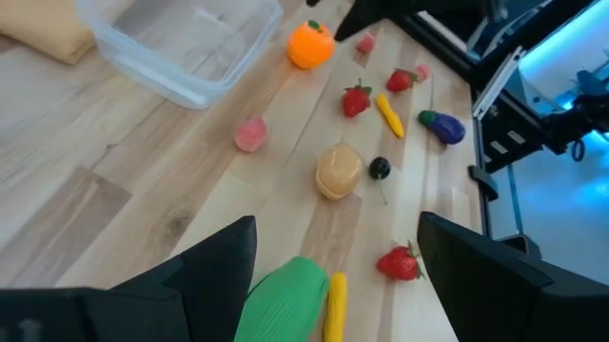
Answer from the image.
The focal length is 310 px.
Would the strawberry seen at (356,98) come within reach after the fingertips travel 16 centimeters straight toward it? no
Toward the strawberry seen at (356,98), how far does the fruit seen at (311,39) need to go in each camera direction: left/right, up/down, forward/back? right by 5.4 centimeters, down by 6.4 centimeters and forward by 1.5 centimeters
